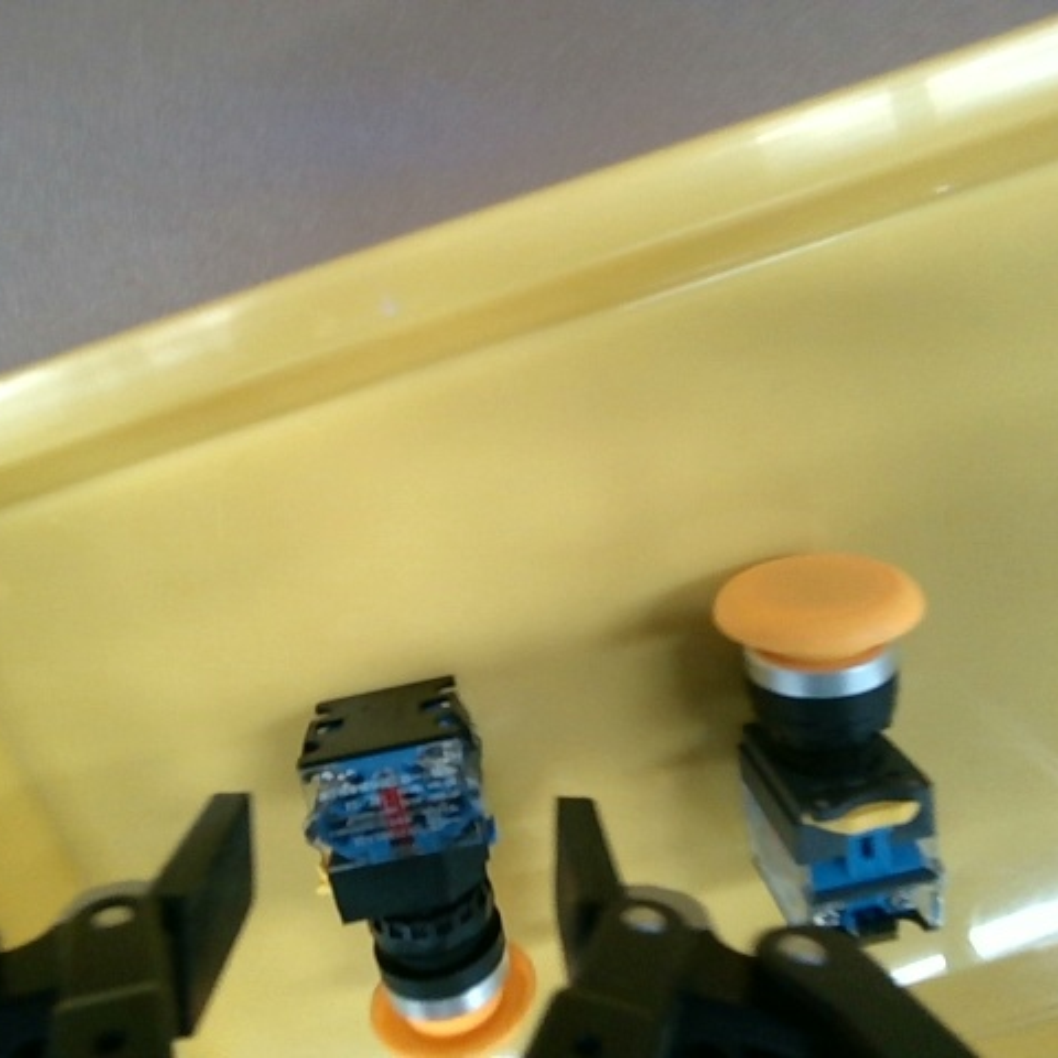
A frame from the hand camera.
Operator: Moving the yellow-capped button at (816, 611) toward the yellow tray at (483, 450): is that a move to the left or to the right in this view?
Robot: left
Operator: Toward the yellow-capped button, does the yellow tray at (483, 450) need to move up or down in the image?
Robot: down
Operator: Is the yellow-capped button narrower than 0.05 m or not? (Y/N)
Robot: Y
